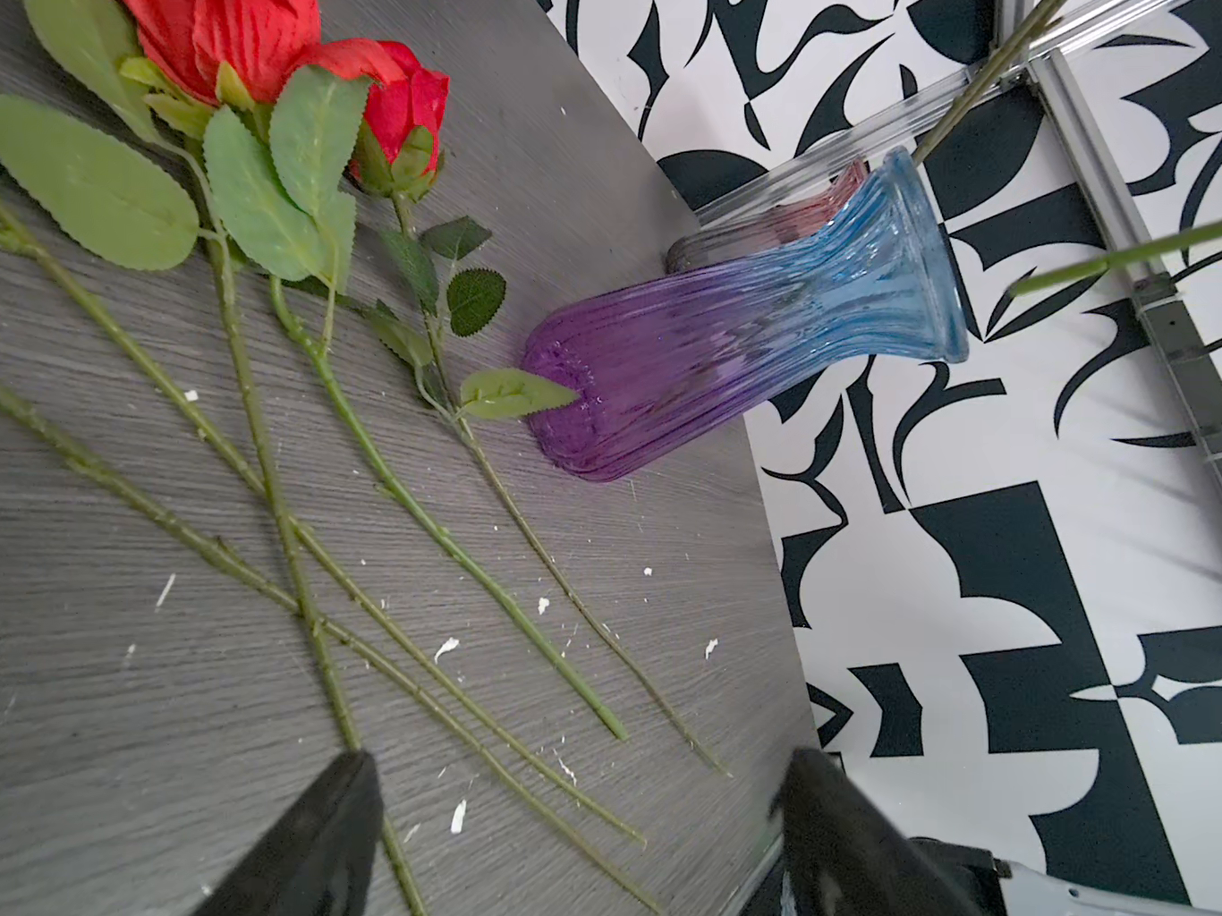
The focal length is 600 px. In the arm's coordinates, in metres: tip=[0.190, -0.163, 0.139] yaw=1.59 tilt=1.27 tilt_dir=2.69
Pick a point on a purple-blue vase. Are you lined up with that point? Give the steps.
Purple-blue vase: pixel (674, 351)
Where the gripper would land if it went straight down: (146, 820)
Offset right in the picture ≈ 0.151 m
Offset up in the picture ≈ 0.205 m
Picture right, in the arm's axes = (cos(yaw), sin(yaw)) = (cos(1.59), sin(1.59)) = (-0.019, 1.000)
Picture up, in the arm's axes = (-sin(yaw), cos(yaw)) = (-1.000, -0.019)
Move = offset right * picture right + offset up * picture up = 0.151 * (-0.019, 1.000) + 0.205 * (-1.000, -0.019) = (-0.208, 0.147) m
New position = tip + move = (0.190, -0.163) + (-0.208, 0.147) = (-0.018, -0.016) m
Distance to move = sqrt((-0.208)^2 + 0.147^2) = 0.255 m
Lined up (within 0.02 m)? 0.255 >= 0.02, so no
